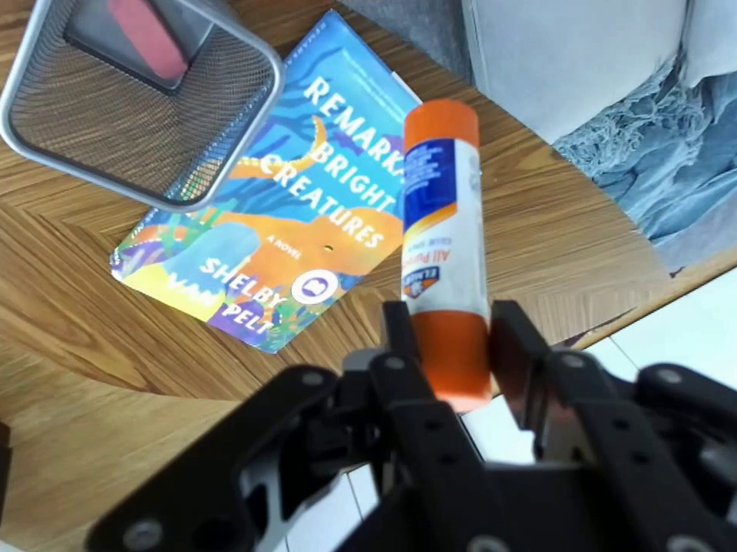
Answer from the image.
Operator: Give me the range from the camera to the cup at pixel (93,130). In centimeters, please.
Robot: 34.8 centimeters
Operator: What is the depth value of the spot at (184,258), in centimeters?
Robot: 39.7 centimeters
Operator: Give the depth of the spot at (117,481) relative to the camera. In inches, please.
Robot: 85.0 inches
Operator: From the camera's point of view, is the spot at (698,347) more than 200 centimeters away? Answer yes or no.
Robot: yes
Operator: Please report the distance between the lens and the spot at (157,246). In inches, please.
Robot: 15.3 inches
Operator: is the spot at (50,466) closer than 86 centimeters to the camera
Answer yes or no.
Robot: no
